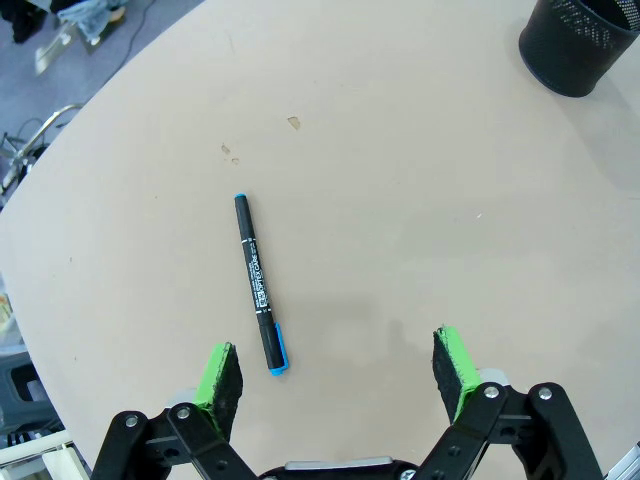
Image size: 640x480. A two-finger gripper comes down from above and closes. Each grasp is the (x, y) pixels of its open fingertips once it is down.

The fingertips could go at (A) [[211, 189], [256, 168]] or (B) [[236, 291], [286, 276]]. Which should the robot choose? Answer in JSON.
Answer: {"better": "B", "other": "misses"}

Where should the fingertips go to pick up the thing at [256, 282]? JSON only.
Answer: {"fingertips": [[239, 289], [281, 279]]}

